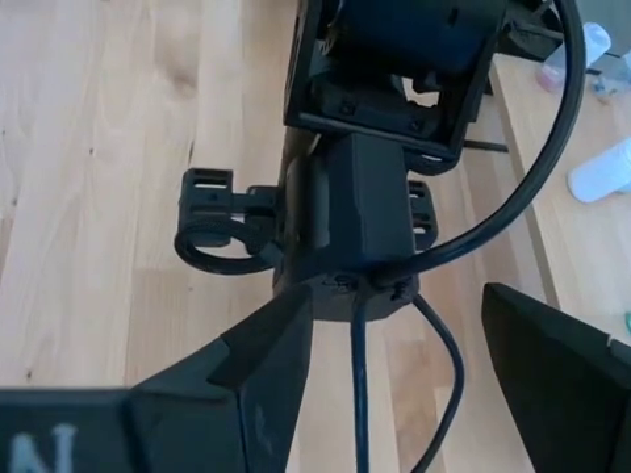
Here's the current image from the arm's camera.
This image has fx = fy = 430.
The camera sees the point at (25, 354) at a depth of 34.8 centimetres.
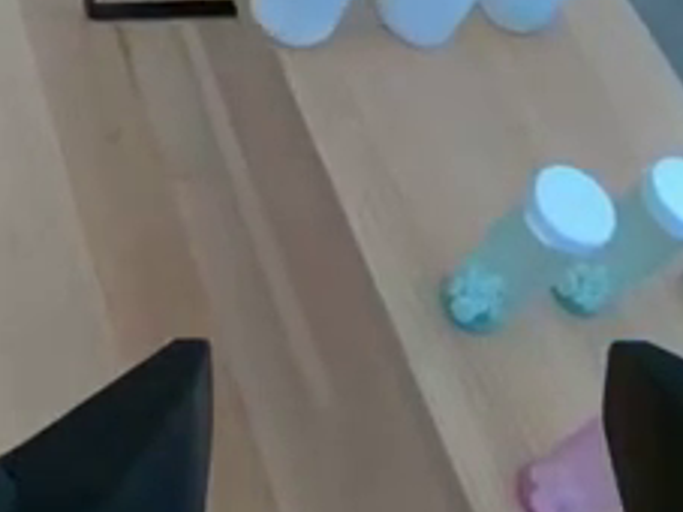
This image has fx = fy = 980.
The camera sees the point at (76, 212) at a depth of 45.6 centimetres.
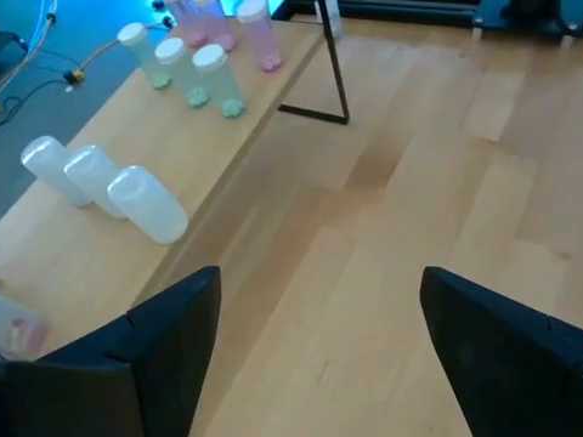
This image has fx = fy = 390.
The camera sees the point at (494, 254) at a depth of 38.9 centimetres.
